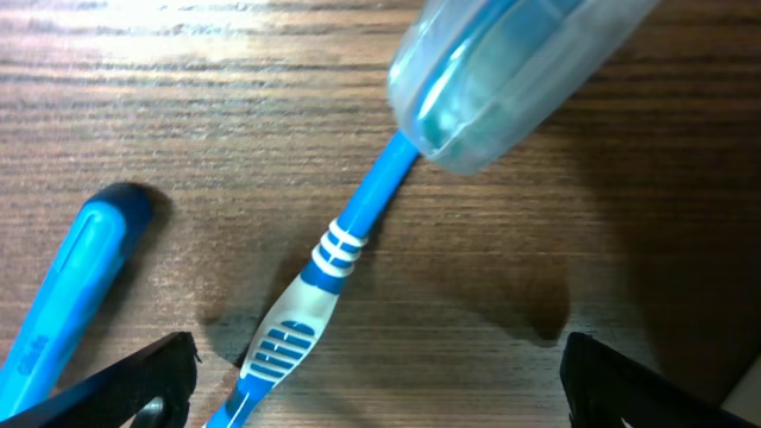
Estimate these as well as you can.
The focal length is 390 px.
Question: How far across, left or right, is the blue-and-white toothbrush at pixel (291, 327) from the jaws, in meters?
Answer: left 0.018

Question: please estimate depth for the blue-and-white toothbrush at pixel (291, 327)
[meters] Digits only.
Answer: 0.081

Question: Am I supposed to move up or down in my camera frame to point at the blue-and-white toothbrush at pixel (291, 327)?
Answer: up

